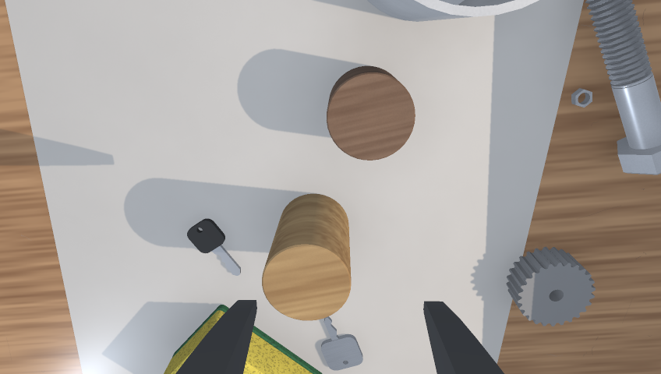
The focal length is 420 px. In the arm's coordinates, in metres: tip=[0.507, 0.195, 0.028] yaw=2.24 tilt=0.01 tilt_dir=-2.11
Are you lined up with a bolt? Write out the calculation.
Bolt: at (630, 84)
Where the gripper would land: (340, 189)
Offset right in the picture ≈ 0.156 m
Offset up in the picture ≈ 0.070 m
Picture right, in the arm's axes = (cos(yaw), sin(yaw)) = (cos(2.24), sin(2.24)) = (-0.620, 0.784)
Picture up, in the arm's axes = (-sin(yaw), cos(yaw)) = (-0.784, -0.620)
Move = offset right × picture right + offset up × picture up = 0.156 × (-0.620, 0.784) + 0.070 × (-0.784, -0.620) = (-0.152, 0.079) m
New position = tip + move = (0.507, 0.195) + (-0.152, 0.079) = (0.355, 0.274) m
Distance to move = √((-0.152)² + 0.079²) = 0.171 m
Lined up (within 0.02 m)? 0.171 ≥ 0.02, so no
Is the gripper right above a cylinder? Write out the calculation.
Cylinder: at (309, 259)
Where the gripper would land: (340, 189)
Offset right in the picture ≈ -0.016 m
Offset up in the picture ≈ -0.012 m
Picture right, in the arm's axes = (cos(yaw), sin(yaw)) = (cos(2.24), sin(2.24)) = (-0.620, 0.784)
Picture up, in the arm's axes = (-sin(yaw), cos(yaw)) = (-0.784, -0.620)
Move = offset right × picture right + offset up × picture up = -0.016 × (-0.620, 0.784) + (-0.012) × (-0.784, -0.620) = (0.019, -0.005) m
New position = tip + move = (0.507, 0.195) + (0.019, -0.005) = (0.526, 0.190) m
Distance to move = √(0.019² + (-0.005)²) = 0.01965 m
Lined up (within 0.02 m)? 0.01965 < 0.02, so yes
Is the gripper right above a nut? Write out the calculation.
Nut: at (586, 100)
Where the gripper would land: (340, 189)
Offset right in the picture ≈ 0.146 m
Offset up in the picture ≈ 0.059 m
Picture right, in the arm's axes = (cos(yaw), sin(yaw)) = (cos(2.24), sin(2.24)) = (-0.620, 0.784)
Picture up, in the arm's axes = (-sin(yaw), cos(yaw)) = (-0.784, -0.620)
Move = offset right × picture right + offset up × picture up = 0.146 × (-0.620, 0.784) + 0.059 × (-0.784, -0.620) = (-0.137, 0.078) m
New position = tip + move = (0.507, 0.195) + (-0.137, 0.078) = (0.370, 0.273) m
Distance to move = √((-0.137)² + 0.078²) = 0.158 m
Lined up (within 0.02 m)? 0.158 ≥ 0.02, so no
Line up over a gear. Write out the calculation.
Gear: at (550, 286)
Where the gripper would land: (340, 189)
Offset right in the picture ≈ 0.138 m
Offset up in the picture ≈ -0.059 m
Picture right, in the arm's axes = (cos(yaw), sin(yaw)) = (cos(2.24), sin(2.24)) = (-0.620, 0.784)
Picture up, in the arm's axes = (-sin(yaw), cos(yaw)) = (-0.784, -0.620)
Move = offset right × picture right + offset up × picture up = 0.138 × (-0.620, 0.784) + (-0.059) × (-0.784, -0.620) = (-0.039, 0.145) m
New position = tip + move = (0.507, 0.195) + (-0.039, 0.145) = (0.468, 0.340) m
Distance to move = √((-0.039)² + 0.145²) = 0.150 m
Already lined up (within 0.02 m)? 0.150 ≥ 0.02, so no
